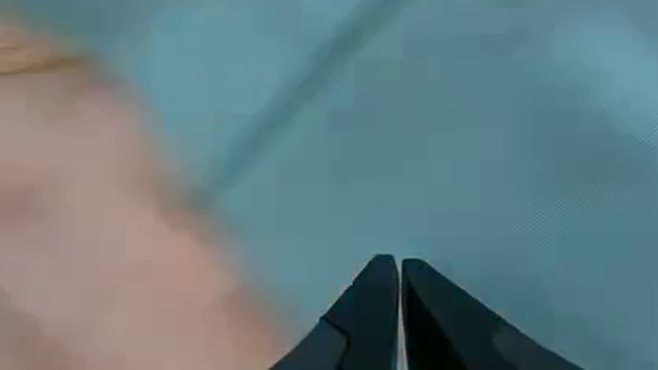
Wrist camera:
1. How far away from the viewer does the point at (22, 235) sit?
About 0.18 metres
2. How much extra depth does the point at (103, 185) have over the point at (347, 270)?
About 0.04 metres
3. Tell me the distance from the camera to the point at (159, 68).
About 0.14 metres
